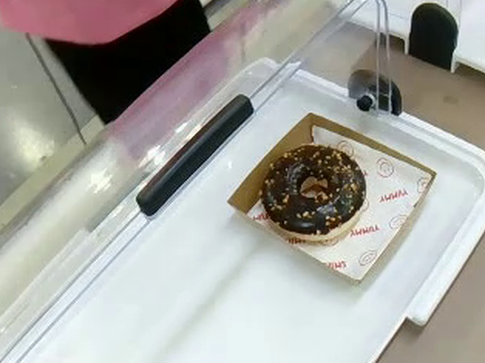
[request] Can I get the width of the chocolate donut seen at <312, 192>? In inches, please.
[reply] 3.6 inches
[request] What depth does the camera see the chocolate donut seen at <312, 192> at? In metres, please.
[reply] 0.492 metres
